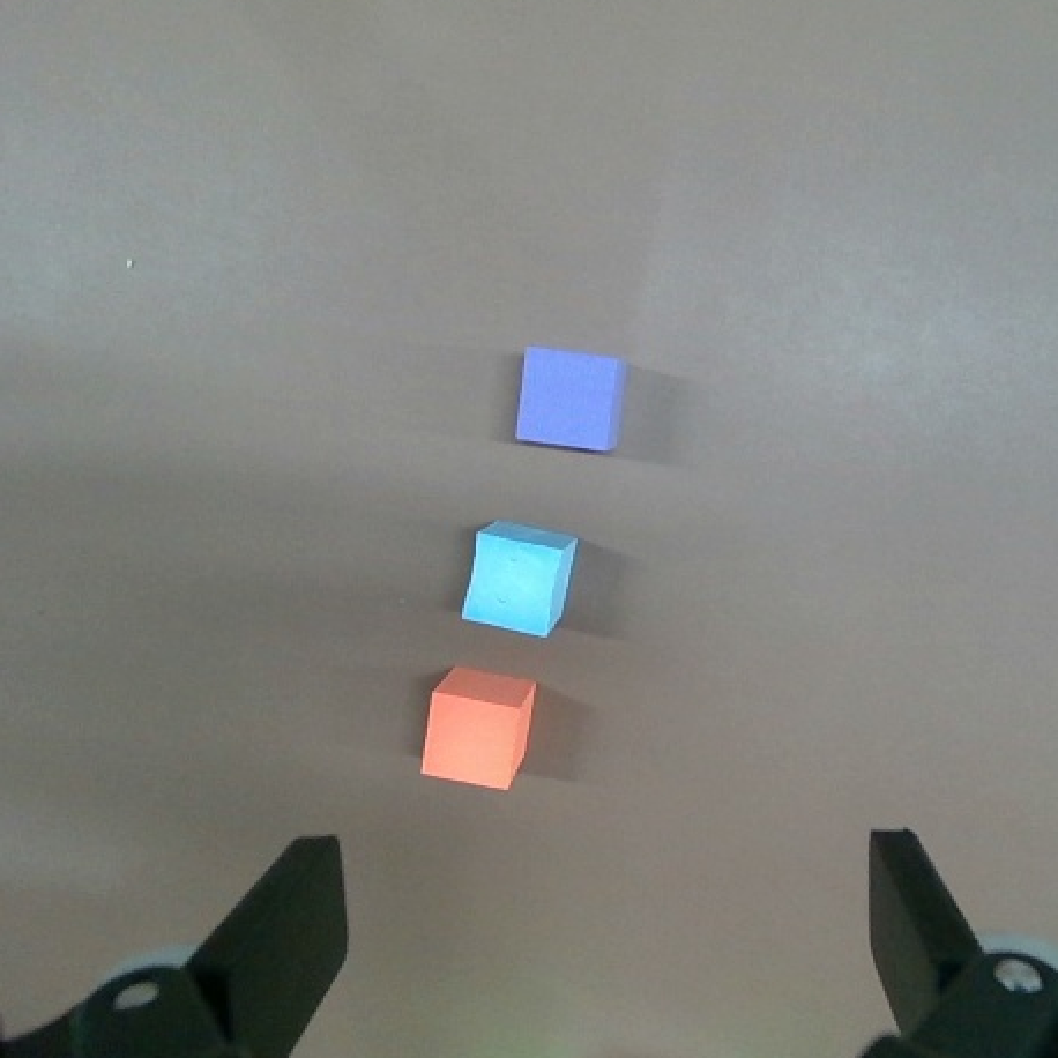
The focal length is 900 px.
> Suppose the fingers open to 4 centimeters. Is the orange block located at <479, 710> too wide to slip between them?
Yes
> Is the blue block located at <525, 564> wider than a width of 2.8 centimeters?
Yes
